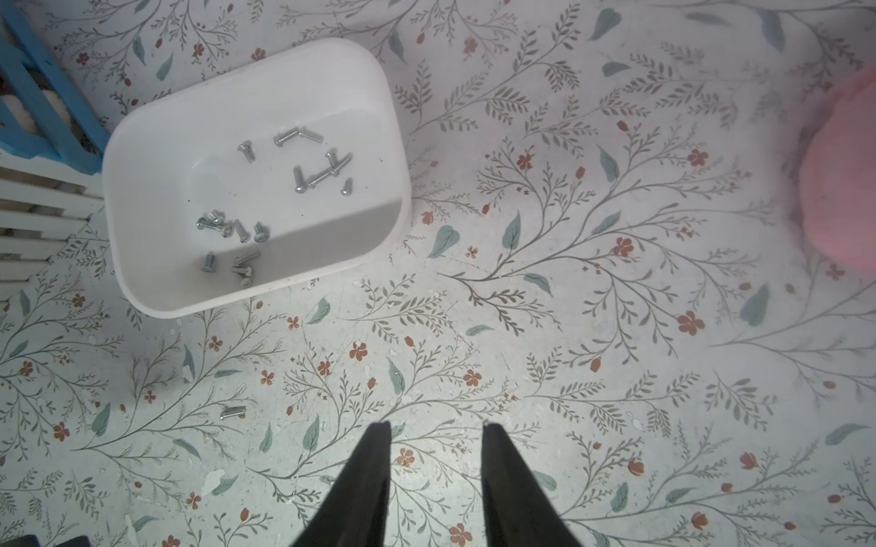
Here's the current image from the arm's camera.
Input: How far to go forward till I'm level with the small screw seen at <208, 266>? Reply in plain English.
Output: Along where the gripper points, the separation between its tips and the small screw seen at <208, 266> is 20.1 centimeters.
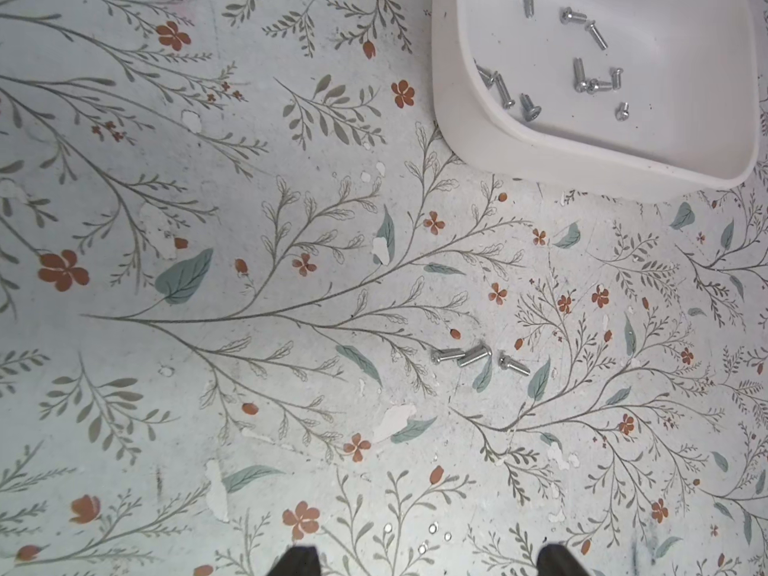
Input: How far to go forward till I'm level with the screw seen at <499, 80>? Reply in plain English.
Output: Along where the gripper points, the separation between its tips and the screw seen at <499, 80> is 26.1 centimeters.
